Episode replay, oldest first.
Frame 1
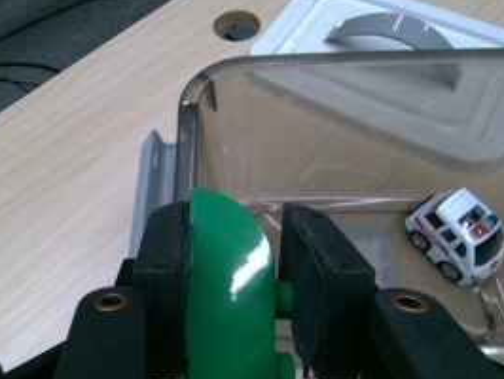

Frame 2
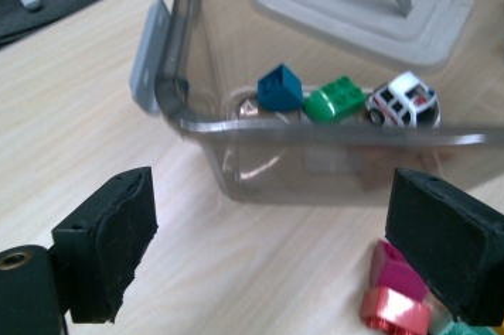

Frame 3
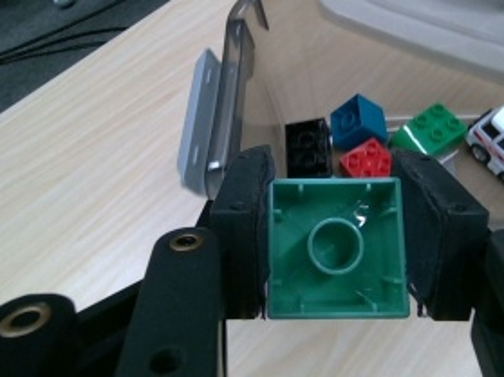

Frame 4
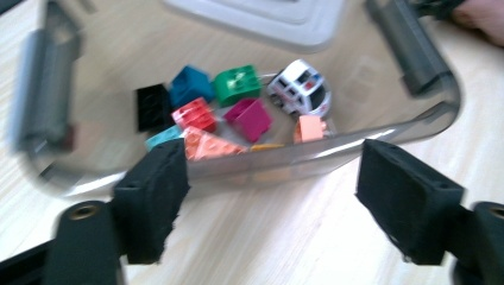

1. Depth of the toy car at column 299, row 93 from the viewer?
Approximately 0.250 m.
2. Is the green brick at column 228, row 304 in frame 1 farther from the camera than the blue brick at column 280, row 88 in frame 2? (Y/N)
N.
